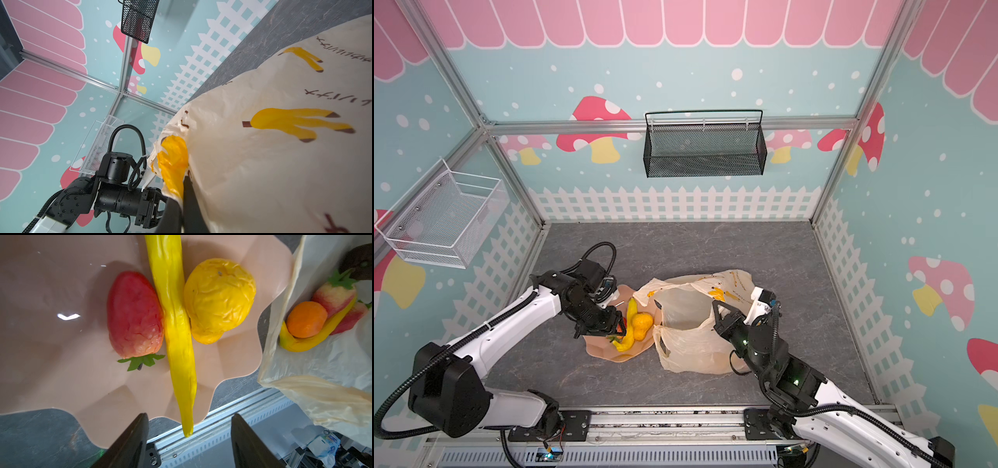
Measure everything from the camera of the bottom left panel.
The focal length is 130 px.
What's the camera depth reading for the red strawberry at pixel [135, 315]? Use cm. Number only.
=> 11.4
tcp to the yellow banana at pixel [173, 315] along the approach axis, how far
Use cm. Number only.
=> 7.1
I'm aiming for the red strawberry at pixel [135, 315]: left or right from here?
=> left
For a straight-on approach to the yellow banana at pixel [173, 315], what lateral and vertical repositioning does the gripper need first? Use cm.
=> 1.3 left / 5.5 up
